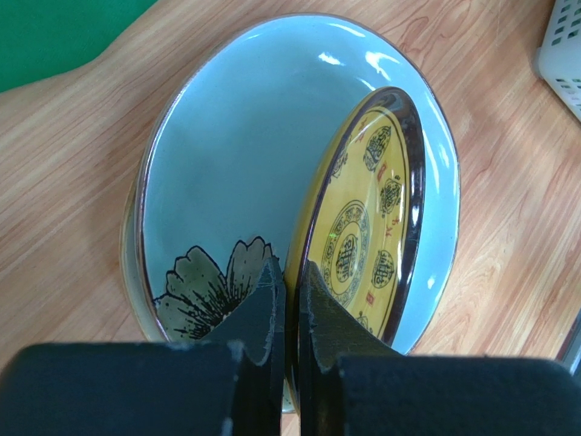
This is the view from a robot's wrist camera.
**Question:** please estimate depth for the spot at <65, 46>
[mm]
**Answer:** 153 millimetres or so.

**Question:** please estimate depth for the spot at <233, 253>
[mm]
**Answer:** 188 millimetres or so.

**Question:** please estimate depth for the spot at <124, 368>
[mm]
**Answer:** 33 millimetres or so.

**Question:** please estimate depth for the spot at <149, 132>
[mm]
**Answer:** 182 millimetres or so.

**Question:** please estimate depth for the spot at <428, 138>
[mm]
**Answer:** 231 millimetres or so.

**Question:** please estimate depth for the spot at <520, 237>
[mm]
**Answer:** 358 millimetres or so.

